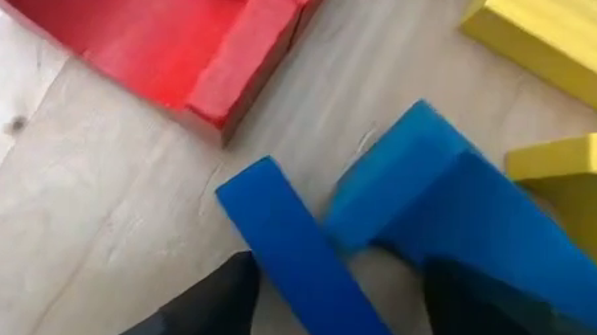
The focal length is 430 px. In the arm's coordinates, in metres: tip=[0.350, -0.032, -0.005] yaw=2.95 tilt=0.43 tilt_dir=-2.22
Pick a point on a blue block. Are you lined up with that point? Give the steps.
Blue block: at (272, 219)
Going straight down, the gripper lands at: (334, 280)
Offset right in the picture ≈ -0.019 m
Offset up in the picture ≈ 0.016 m
Picture right, in the arm's axes = (cos(yaw), sin(yaw)) = (cos(2.95), sin(2.95)) = (-0.982, 0.190)
Picture up, in the arm's axes = (-sin(yaw), cos(yaw)) = (-0.190, -0.982)
Move = offset right × picture right + offset up × picture up = -0.019 × (-0.982, 0.190) + 0.016 × (-0.190, -0.982) = (0.016, -0.019) m
New position = tip + move = (0.350, -0.032) + (0.016, -0.019) = (0.366, -0.051) m
Distance to move = √(0.016² + (-0.019)²) = 0.025 m
Lined up (within 0.02 m)? 0.025 ≥ 0.02, so no
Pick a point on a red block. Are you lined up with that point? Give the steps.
Red block: at (183, 28)
Going straight down, the gripper lands at: (334, 280)
Offset right in the picture ≈ -0.038 m
Offset up in the picture ≈ 0.058 m
Picture right, in the arm's axes = (cos(yaw), sin(yaw)) = (cos(2.95), sin(2.95)) = (-0.982, 0.190)
Picture up, in the arm's axes = (-sin(yaw), cos(yaw)) = (-0.190, -0.982)
Move = offset right × picture right + offset up × picture up = -0.038 × (-0.982, 0.190) + 0.058 × (-0.190, -0.982) = (0.026, -0.064) m
New position = tip + move = (0.350, -0.032) + (0.026, -0.064) = (0.376, -0.096) m
Distance to move = √(0.026² + (-0.064)²) = 0.069 m
Lined up (within 0.02 m)? 0.069 ≥ 0.02, so no
